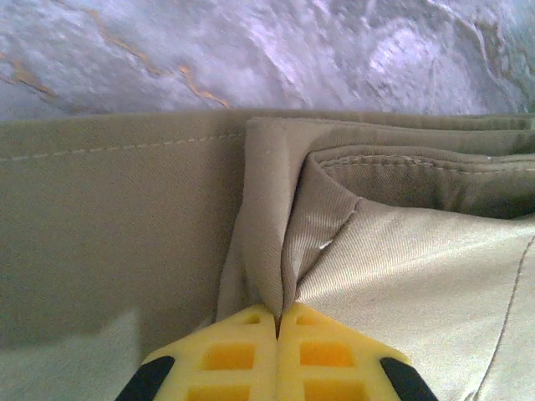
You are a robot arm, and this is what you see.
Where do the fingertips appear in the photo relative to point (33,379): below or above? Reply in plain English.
In the photo, the fingertips are above point (33,379).
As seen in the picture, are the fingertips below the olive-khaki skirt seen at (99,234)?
Yes.
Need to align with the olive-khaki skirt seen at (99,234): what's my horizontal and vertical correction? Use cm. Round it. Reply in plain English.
The alignment correction needed for the olive-khaki skirt seen at (99,234) in the gripper's frame is 4 cm left and 3 cm up.
